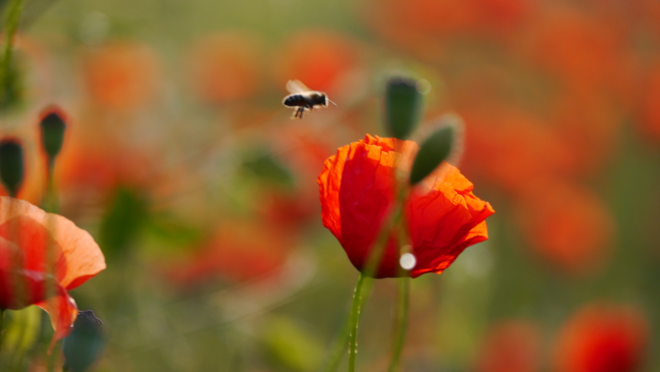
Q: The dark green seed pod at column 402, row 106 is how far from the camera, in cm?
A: The depth is 32.0 cm.
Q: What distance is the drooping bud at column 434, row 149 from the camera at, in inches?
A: The camera is 11.8 in from the drooping bud at column 434, row 149.
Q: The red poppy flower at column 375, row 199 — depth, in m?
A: Looks like 0.305 m.
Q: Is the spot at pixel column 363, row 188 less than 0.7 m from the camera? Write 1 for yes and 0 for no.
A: 1
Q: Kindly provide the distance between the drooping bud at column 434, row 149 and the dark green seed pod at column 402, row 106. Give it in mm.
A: 26 mm
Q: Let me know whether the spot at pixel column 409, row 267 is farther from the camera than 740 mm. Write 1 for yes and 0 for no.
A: 0
